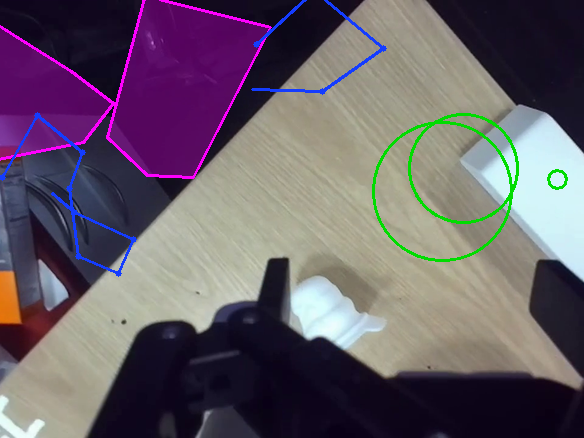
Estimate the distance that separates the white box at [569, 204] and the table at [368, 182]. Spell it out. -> nineteen centimetres
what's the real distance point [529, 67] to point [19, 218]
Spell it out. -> one hundred twelve centimetres
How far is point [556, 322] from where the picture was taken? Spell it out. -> fourteen centimetres
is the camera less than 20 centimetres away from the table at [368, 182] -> no
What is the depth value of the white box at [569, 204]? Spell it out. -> thirty-eight centimetres
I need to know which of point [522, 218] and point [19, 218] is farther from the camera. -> point [19, 218]
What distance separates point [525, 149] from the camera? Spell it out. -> thirty-eight centimetres
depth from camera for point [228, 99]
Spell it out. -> one hundred nineteen centimetres
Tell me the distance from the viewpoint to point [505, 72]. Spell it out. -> one hundred eight centimetres
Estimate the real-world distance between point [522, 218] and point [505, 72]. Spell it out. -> eighty-four centimetres
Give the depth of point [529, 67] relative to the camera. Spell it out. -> one hundred seven centimetres
